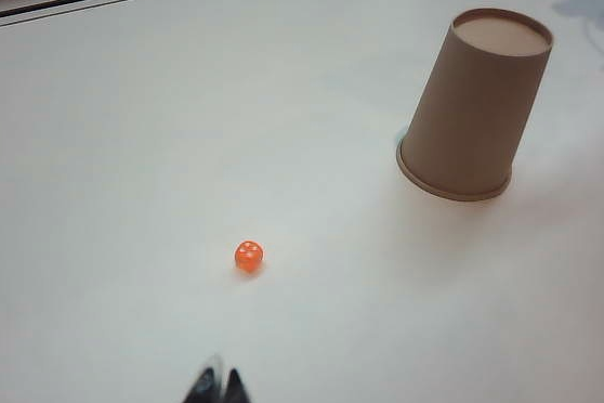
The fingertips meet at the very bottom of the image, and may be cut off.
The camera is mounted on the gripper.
Prompt: I need to know which of the tan paper cup and the tiny orange die is closer to the gripper fingertips.
Response: the tiny orange die

